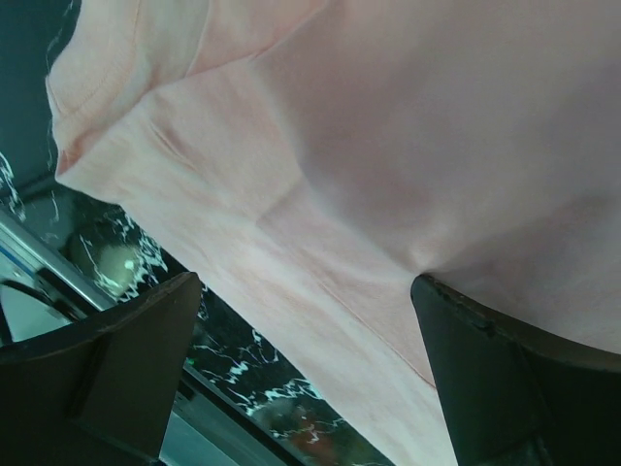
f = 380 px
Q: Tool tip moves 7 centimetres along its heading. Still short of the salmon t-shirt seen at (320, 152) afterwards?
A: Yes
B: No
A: B
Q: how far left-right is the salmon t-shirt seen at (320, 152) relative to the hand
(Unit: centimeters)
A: 0.5 centimetres to the right.
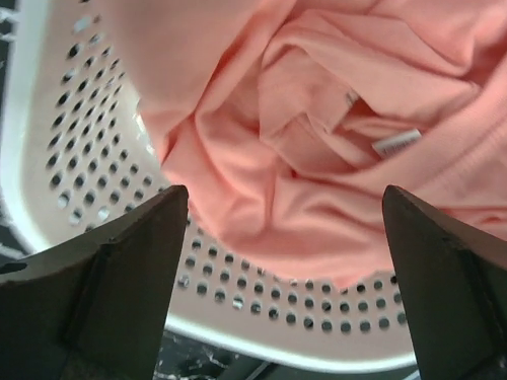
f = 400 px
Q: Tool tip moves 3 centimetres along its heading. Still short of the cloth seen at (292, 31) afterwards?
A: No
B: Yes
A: B
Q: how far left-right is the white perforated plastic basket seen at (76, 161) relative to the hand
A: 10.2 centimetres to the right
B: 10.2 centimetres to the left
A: B
